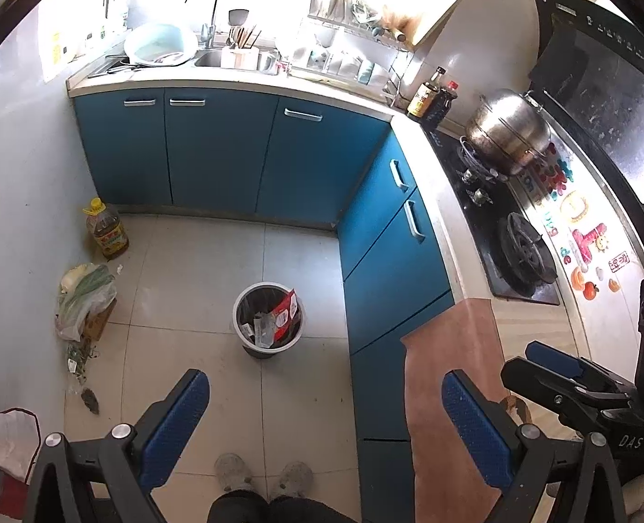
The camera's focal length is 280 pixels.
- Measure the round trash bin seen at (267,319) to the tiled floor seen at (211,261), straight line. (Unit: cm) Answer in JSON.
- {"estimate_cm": 45.6}
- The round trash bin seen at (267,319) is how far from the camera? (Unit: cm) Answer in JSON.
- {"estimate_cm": 97.2}
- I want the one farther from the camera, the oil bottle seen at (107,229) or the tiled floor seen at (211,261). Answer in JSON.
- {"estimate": "tiled floor"}
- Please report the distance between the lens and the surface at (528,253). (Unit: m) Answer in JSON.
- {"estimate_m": 0.657}
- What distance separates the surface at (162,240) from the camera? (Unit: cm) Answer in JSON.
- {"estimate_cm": 119.6}
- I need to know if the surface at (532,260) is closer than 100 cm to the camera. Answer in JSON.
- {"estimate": true}
